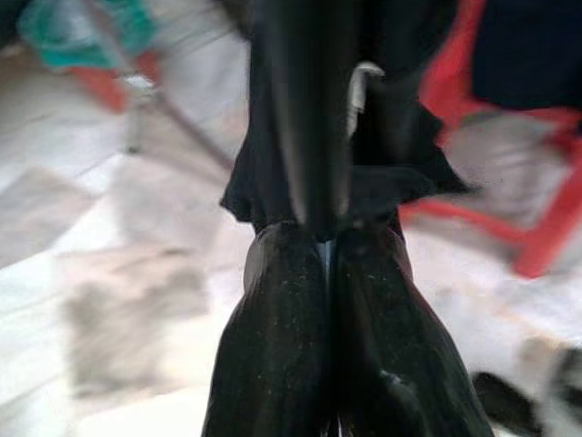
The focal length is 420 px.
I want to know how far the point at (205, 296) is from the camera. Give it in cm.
Looks like 87.8 cm.

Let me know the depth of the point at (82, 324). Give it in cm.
The camera is 88.6 cm from the point at (82, 324).

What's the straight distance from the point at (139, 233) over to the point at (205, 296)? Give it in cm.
23.4 cm

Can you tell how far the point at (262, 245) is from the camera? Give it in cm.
8.3 cm.

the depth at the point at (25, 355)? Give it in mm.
It's roughly 875 mm from the lens.

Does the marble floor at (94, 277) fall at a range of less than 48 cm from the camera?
no

